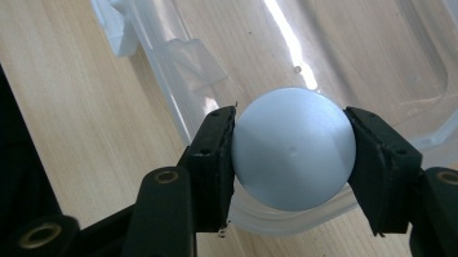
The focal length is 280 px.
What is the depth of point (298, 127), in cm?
8.6
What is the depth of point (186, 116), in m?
0.225
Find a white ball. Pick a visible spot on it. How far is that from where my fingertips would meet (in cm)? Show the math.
Where the fingertips would meet: pixel (287, 127), depth ≈ 11.2 cm
White ball: pixel (293, 146), depth ≈ 8.5 cm
Ahead = object depth - fingertip depth = 8.5 - 11.2 = -2.7 cm
Right of the fingertips ≈ 0.0 cm
Down from the fingertips ≈ 0.4 cm
Distance = √(ahead² + right² + down²) = √((-2.7)² + 0.0² + 0.4²) = 2.7 cm
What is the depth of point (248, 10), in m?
0.229
